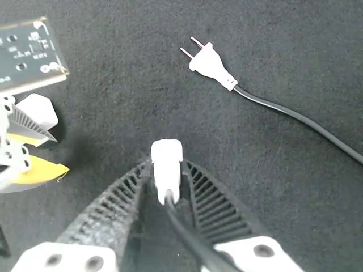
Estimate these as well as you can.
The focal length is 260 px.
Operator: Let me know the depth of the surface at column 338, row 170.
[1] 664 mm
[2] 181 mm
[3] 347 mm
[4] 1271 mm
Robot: [2] 181 mm
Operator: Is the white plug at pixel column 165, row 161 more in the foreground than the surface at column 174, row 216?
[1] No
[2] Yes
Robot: [1] No
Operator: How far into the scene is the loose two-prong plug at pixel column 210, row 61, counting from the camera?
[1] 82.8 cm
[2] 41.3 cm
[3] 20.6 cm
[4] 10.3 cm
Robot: [3] 20.6 cm
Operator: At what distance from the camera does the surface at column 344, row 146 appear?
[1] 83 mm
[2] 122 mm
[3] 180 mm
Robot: [3] 180 mm
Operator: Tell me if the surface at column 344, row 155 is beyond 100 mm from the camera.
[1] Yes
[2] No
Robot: [1] Yes
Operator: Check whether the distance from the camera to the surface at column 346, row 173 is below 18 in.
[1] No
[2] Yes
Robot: [2] Yes
